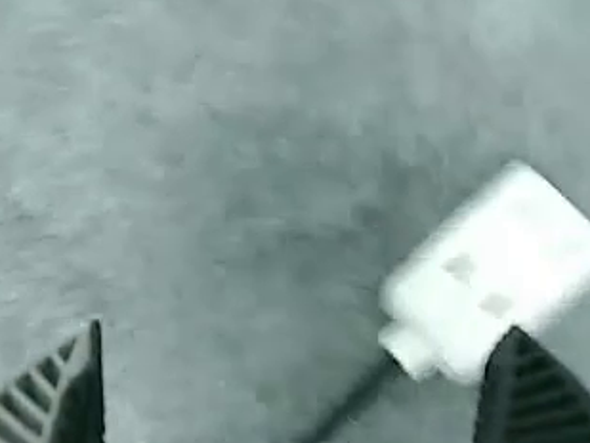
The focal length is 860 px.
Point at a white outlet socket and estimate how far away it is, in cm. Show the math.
Location: (514, 258)
Edges: (399, 360), (572, 207)
Size in pixels = sqrt((572 - 399)**2 + (360 - 207)**2) = 231 px
Real size ~ 5.6 cm
Depth = focal length * real size / size in pixels = 860 * 5.6 / 231 = 20.8 cm
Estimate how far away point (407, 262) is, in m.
0.23
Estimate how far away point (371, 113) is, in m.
0.25
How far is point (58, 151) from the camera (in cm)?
26.1
